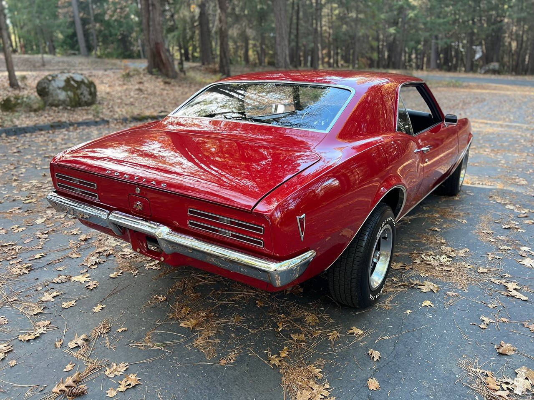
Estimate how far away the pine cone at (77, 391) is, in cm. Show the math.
Edges: (65, 394), (87, 388)
Actual size ≈ 13.2 cm
Size in pixels = √((87 − 65)² + (394 − 388)²) = 23 px
Focal length ≈ 400 px
Distance = focal length × actual size / size in pixels = 400 × 13.2 / 23 = 229.6 cm
